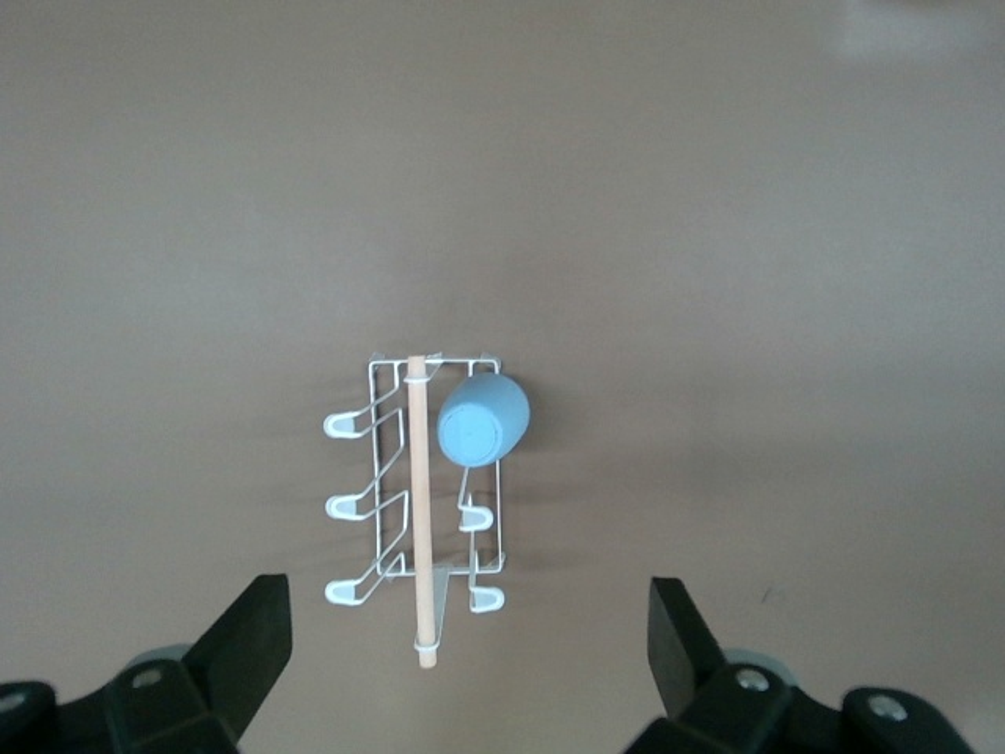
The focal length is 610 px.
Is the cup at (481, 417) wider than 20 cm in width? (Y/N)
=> N
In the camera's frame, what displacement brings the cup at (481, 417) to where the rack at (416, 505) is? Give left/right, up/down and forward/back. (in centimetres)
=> 5.0 cm to the left, 6.8 cm down, 0.8 cm back
